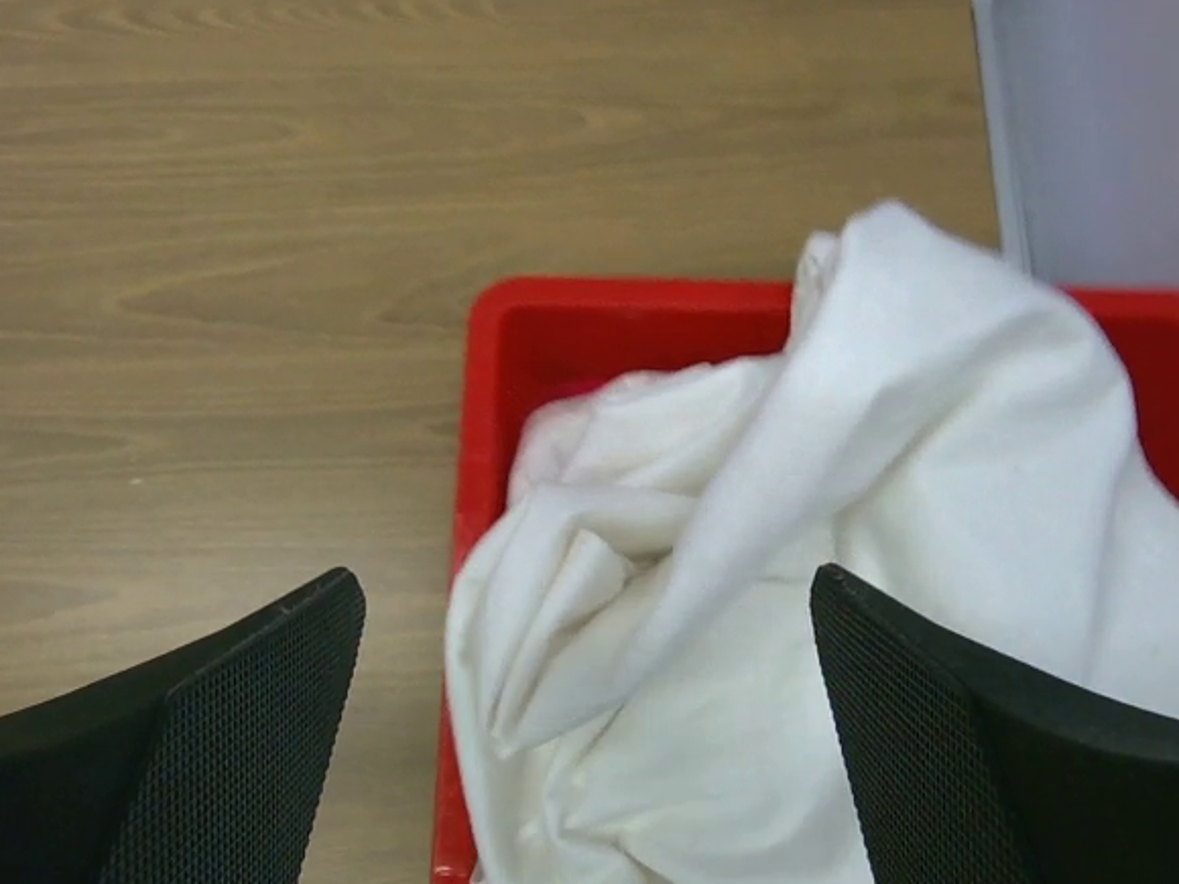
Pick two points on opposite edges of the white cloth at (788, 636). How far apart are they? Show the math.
Actual span: about 24.1 cm
Edges: (477, 836), (1133, 417)
Apparent span = sqrt((1133 - 477)^2 + (836 - 417)^2) = 778 px
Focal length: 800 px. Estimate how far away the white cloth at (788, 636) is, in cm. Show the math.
Depth = focal length * actual span / apparent span = 800 * 24.1 / 778 = 24.8 cm
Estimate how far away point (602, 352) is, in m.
0.340
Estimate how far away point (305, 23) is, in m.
0.430
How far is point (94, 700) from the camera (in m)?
0.087
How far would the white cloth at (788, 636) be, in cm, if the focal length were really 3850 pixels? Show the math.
Depth = focal length * actual span / apparent span = 3850 * 24.1 / 778 = 119.3 cm
